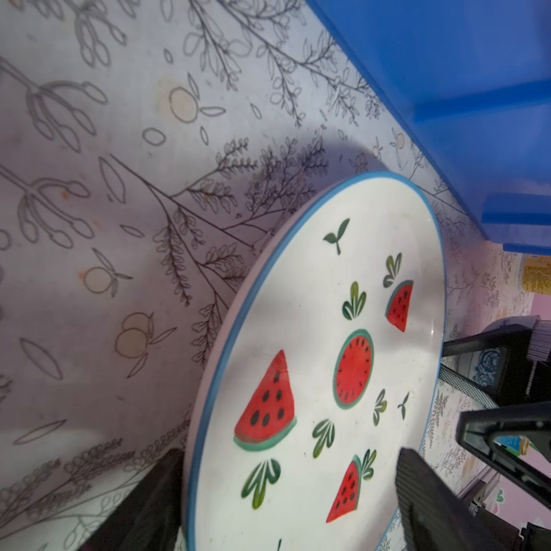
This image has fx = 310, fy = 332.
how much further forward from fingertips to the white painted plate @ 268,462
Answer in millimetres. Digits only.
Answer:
22
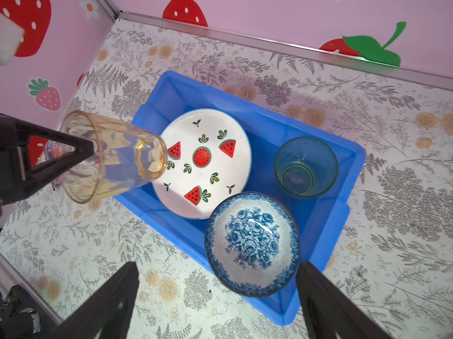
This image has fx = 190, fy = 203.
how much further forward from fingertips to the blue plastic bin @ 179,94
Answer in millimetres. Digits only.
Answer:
376
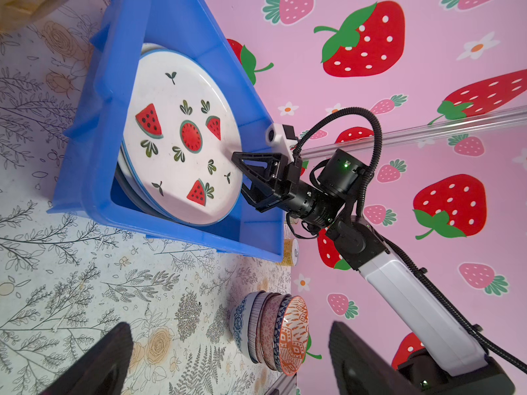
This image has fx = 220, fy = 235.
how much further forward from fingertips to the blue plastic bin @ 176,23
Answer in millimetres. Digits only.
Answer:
258
